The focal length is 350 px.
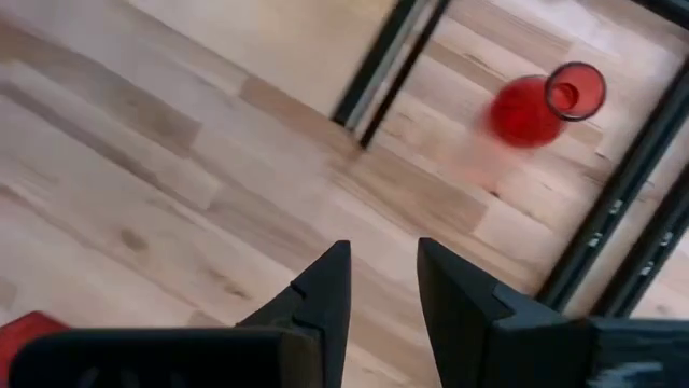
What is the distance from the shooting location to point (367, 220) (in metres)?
0.37

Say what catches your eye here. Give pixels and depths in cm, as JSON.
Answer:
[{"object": "black frame rail", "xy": [623, 184], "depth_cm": 33.4}, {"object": "red vase", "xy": [534, 108], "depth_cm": 28.9}]

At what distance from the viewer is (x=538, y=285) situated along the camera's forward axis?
0.36 meters

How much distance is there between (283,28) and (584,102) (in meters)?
0.22

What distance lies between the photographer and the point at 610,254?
13.65 inches

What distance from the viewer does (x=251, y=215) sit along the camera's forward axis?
1.242 feet

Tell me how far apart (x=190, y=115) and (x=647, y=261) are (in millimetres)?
488

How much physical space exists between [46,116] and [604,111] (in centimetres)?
60.2

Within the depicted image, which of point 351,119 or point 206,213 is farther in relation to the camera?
point 206,213

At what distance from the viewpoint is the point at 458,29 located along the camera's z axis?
35.6cm

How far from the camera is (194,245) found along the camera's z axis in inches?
15.13

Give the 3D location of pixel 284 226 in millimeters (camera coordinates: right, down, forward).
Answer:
(-72, 34, 376)

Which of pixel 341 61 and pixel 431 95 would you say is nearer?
pixel 341 61

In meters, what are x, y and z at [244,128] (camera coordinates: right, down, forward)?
(-0.115, -0.071, 0.376)

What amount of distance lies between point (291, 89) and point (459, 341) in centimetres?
18.8

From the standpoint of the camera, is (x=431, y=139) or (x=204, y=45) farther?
(x=431, y=139)

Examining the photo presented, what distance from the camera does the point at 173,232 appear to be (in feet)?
1.26

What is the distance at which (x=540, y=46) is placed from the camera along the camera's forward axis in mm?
351
